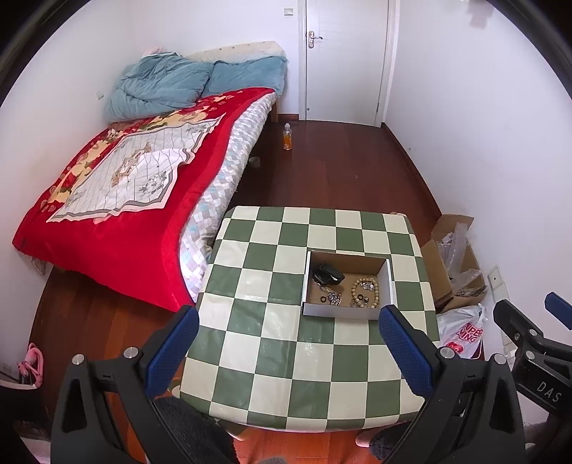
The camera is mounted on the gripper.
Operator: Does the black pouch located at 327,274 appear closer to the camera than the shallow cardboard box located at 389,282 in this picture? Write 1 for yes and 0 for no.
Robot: 0
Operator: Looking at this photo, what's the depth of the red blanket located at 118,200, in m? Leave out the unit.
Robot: 0.653
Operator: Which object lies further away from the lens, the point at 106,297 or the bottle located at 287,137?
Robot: bottle located at 287,137
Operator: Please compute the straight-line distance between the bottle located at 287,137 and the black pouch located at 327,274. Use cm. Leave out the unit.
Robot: 147.7
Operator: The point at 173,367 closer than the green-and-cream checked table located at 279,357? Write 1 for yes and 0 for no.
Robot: 1
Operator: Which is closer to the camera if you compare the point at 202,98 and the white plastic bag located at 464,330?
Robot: white plastic bag located at 464,330
